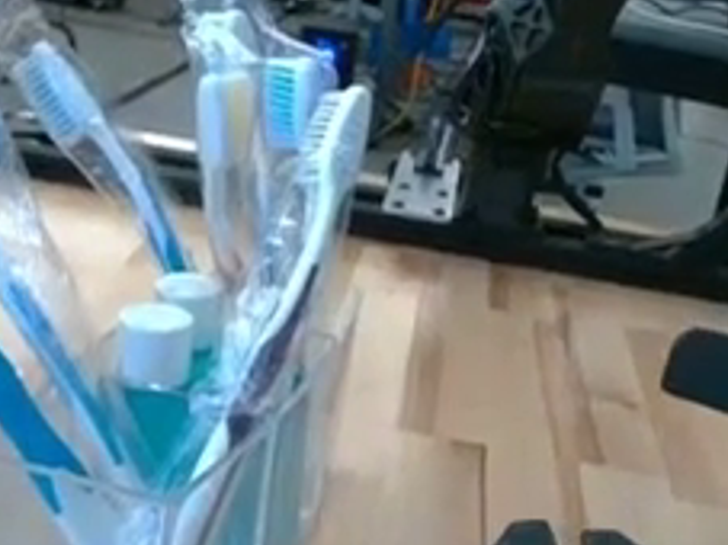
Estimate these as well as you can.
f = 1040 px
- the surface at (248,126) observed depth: 34.1 cm
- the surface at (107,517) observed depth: 29.1 cm
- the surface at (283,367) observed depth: 32.5 cm
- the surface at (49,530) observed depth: 30.2 cm
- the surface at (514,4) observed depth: 68.9 cm
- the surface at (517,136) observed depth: 72.4 cm
